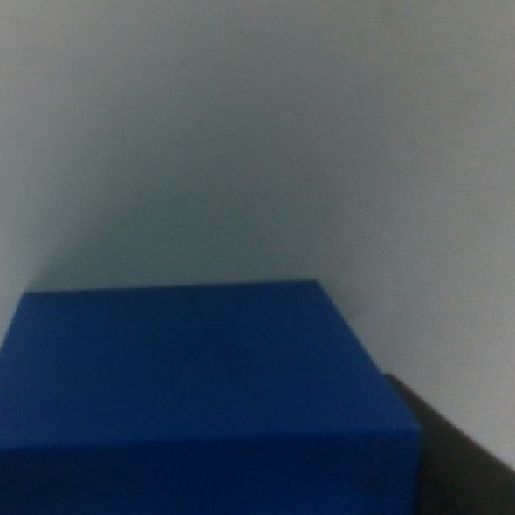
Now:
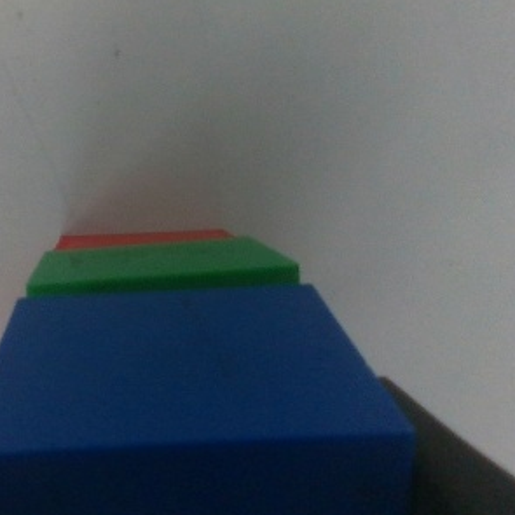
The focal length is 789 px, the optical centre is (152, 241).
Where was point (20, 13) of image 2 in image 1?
out of view
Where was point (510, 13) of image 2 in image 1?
out of view
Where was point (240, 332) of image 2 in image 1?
moved
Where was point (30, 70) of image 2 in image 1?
out of view
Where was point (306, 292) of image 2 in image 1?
moved
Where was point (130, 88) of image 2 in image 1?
out of view
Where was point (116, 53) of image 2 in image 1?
out of view
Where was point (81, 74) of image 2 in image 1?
out of view
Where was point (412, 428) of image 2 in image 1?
on the gripper
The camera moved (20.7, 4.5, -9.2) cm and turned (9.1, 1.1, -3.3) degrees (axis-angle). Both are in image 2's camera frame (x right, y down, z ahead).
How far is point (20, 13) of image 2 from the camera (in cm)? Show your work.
In image 1: out of view, so can't triangulate
Depth ≈ 22.7 cm
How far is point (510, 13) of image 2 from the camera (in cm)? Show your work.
In image 1: out of view, so can't triangulate
Depth ≈ 23.9 cm
